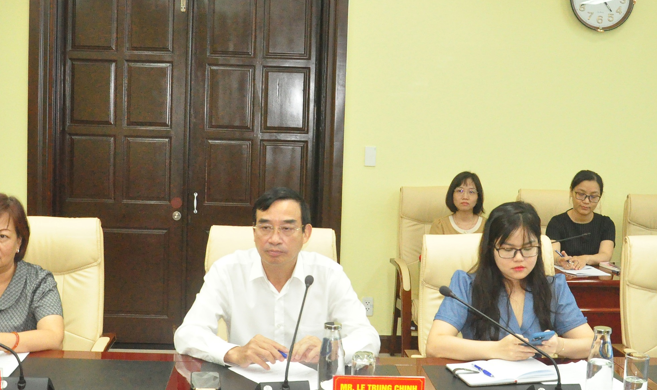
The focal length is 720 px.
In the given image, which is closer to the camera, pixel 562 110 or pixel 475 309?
pixel 475 309

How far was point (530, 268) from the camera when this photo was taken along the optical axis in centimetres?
219

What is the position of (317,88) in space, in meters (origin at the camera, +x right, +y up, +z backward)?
(-0.07, 0.63, -4.31)

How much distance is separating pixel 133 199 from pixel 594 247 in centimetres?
267

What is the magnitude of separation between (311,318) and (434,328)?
0.43 m

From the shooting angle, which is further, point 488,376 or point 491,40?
point 491,40

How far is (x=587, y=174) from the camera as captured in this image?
3.91 meters

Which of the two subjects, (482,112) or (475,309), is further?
(482,112)

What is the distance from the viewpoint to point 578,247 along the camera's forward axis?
397 centimetres

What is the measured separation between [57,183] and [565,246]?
2.94 m

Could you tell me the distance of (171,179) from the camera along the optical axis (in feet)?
14.1

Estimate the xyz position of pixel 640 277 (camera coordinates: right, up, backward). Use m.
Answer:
(1.10, -0.29, -2.51)

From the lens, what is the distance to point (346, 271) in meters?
4.32

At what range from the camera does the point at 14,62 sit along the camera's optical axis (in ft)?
13.7

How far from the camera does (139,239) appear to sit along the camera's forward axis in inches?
171

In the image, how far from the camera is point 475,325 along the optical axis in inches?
88.4

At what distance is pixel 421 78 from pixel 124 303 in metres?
2.21

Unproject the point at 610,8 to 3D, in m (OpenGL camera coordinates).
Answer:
(1.67, 1.10, -4.18)

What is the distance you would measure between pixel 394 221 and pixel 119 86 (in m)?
1.80

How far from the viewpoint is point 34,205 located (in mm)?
4211

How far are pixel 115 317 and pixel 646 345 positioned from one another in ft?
9.96
